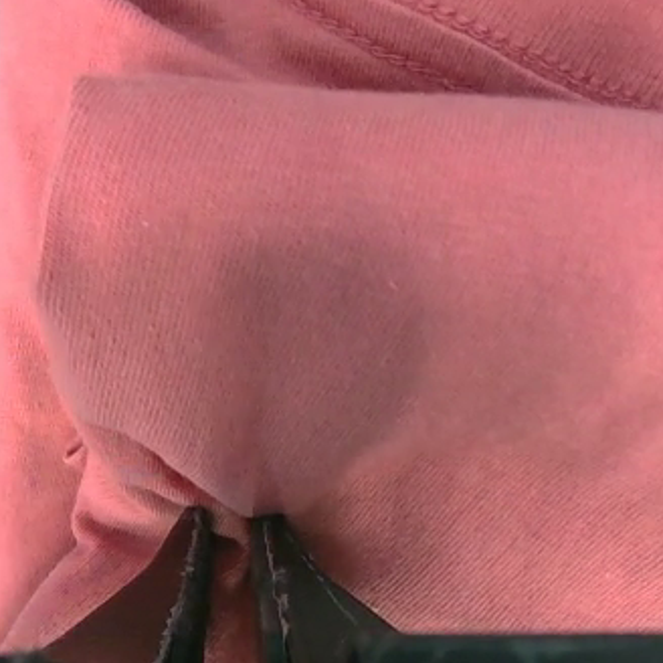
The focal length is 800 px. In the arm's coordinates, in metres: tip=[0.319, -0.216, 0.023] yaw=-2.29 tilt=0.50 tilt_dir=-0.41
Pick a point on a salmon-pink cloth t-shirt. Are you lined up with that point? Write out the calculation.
Salmon-pink cloth t-shirt: pixel (474, 257)
Going straight down, the gripper lands at: (241, 506)
Gap right in the picture ~ 0.037 m
Gap up in the picture ~ 0.054 m
Picture right, in the arm's axes = (cos(yaw), sin(yaw)) = (cos(-2.29), sin(-2.29)) = (-0.659, -0.752)
Picture up, in the arm's axes = (-sin(yaw), cos(yaw)) = (0.752, -0.659)
Move = gap right * picture right + gap up * picture up = 0.037 * (-0.659, -0.752) + 0.054 * (0.752, -0.659) = (0.016, -0.063) m
Goal = tip + move = (0.319, -0.216) + (0.016, -0.063) = (0.335, -0.279) m
Length of the move = sqrt(0.016**2 + (-0.063)**2) = 0.065 m
Lined up (within 0.02 m)? 0.065 >= 0.02, so no
